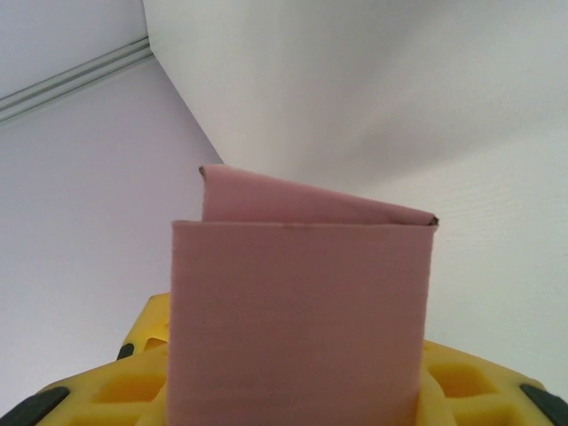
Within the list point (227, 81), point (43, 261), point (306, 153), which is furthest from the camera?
point (43, 261)

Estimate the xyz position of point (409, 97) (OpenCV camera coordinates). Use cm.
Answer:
(8.1, -7.5, 22.6)

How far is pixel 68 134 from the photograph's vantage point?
0.719m

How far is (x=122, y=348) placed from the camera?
174 millimetres

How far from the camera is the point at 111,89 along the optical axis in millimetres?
749

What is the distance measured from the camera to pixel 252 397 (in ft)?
0.182

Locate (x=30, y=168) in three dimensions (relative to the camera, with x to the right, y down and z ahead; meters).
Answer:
(-0.516, -0.090, 0.695)

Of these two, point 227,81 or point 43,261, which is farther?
point 43,261

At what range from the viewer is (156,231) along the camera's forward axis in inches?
29.66

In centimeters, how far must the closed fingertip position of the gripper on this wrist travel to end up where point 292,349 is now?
4.0

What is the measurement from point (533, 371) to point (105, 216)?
74.5 cm

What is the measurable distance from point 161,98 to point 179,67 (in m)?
0.165

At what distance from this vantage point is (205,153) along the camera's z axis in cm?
79.4

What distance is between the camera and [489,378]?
6.5cm

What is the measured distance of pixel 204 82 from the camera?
1.845 ft

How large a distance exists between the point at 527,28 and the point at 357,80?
4.84 inches

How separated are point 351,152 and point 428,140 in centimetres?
9.5

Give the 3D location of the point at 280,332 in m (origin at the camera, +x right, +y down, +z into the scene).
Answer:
(-0.001, 0.019, 0.055)

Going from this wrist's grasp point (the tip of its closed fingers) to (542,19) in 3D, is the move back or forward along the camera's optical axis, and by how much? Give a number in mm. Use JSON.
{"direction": "forward", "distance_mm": 50}

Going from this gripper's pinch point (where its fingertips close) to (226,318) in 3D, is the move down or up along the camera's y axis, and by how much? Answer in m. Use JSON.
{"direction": "up", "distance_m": 0.019}

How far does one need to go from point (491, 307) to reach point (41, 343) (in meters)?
0.783

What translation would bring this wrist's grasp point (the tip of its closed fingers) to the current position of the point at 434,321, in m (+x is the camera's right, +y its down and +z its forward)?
(0.157, 0.081, 0.273)

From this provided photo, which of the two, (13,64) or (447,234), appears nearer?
(447,234)

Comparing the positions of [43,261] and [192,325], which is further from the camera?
[43,261]

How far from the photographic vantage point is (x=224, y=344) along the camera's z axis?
5.4 cm

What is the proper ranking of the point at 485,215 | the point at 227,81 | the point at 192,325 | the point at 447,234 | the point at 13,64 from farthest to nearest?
the point at 13,64 → the point at 227,81 → the point at 447,234 → the point at 485,215 → the point at 192,325

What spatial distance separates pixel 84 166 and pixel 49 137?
3.52 inches
